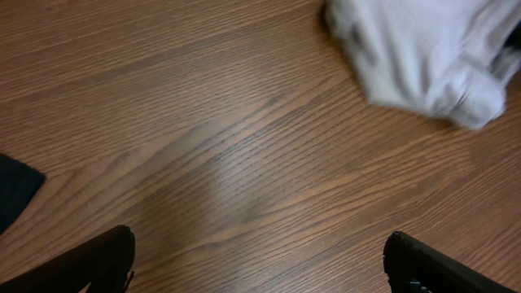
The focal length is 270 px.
From this vantage point, how far off is the black garment at (x=22, y=180) (cm)?
=> It's roughly 25.9 centimetres from the lens.
What left-right shift would put the TCP in line with the black garment at (x=22, y=180) (cm)?
=> Roughly 23.7 centimetres left for the black garment at (x=22, y=180).
